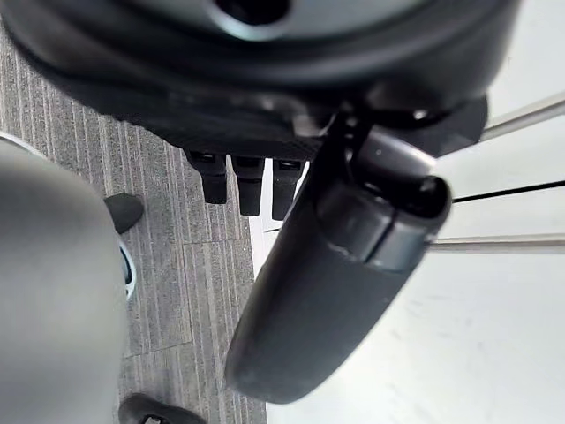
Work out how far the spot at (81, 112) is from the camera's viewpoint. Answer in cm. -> Depth: 52.0 cm.
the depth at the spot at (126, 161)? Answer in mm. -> 550 mm or so.
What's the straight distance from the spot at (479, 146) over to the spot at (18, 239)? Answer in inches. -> approx 9.1 in
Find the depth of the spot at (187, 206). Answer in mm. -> It's about 598 mm away.
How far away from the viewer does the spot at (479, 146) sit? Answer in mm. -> I'd say 161 mm.
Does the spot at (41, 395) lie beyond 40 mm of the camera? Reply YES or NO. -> YES
